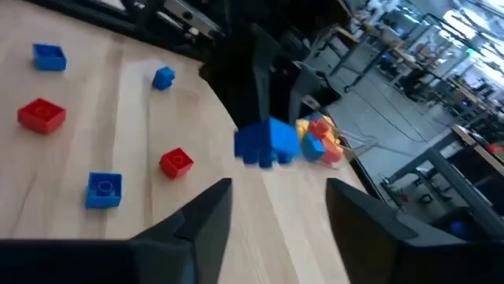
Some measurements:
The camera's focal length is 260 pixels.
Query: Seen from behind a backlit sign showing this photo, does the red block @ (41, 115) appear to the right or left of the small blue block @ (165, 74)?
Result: Right.
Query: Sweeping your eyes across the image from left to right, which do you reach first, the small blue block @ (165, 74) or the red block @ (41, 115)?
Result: The red block.
